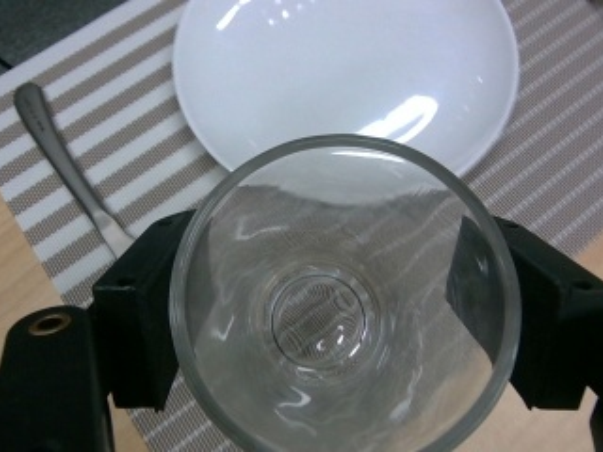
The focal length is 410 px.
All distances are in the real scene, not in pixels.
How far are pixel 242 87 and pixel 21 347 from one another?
0.676ft

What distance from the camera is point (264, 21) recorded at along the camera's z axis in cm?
25.4

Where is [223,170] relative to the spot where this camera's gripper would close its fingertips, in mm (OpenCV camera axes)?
(-53, -40, 121)

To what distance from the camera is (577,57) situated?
25.2 cm

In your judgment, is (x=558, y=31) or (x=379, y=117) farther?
(x=558, y=31)

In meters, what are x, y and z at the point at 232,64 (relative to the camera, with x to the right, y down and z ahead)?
(-0.041, -0.097, 0.244)

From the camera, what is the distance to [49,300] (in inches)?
8.52

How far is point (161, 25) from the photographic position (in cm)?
26.2

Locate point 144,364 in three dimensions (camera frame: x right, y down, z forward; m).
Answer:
(-0.029, 0.025, 0.074)

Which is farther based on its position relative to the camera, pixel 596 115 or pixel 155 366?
pixel 596 115

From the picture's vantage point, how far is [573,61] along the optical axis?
25.1 centimetres

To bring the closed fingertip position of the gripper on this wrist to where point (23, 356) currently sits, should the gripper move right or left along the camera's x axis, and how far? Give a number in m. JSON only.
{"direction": "left", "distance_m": 0.049}

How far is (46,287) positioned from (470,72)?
268mm

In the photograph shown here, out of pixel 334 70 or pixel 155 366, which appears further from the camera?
pixel 334 70

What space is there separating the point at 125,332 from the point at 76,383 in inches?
0.68

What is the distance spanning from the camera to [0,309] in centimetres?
21.6

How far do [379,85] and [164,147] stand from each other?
0.132 m

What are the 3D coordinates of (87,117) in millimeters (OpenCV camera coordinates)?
(-130, -66, 245)

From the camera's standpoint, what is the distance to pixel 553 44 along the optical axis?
25.5 centimetres

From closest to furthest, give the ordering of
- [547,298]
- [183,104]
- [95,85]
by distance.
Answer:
1. [547,298]
2. [183,104]
3. [95,85]

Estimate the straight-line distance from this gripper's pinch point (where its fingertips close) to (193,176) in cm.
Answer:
14.4

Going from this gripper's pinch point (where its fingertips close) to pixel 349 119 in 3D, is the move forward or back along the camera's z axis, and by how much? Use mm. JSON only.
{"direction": "forward", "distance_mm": 123}

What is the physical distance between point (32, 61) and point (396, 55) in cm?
22.9

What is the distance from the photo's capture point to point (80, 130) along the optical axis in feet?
0.797

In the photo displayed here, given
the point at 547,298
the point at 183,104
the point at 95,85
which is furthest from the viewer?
the point at 95,85

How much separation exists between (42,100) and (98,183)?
6.8cm

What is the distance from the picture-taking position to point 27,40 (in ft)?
3.647
